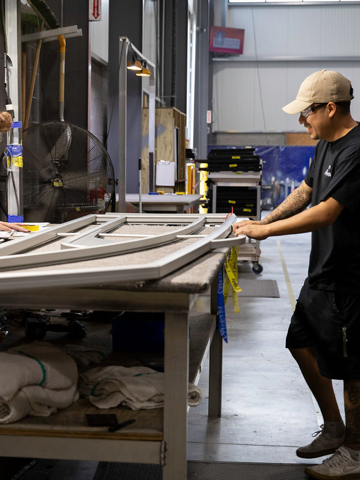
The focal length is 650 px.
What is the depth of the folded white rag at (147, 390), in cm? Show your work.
Edges: (78, 388), (199, 388)
Real size ≈ 35.0 cm
Apparent size = 199 - 78 = 121 px
Distance from the camera = focal length · real size / apparent size = 650 · 35.0 / 121 = 188.0 cm
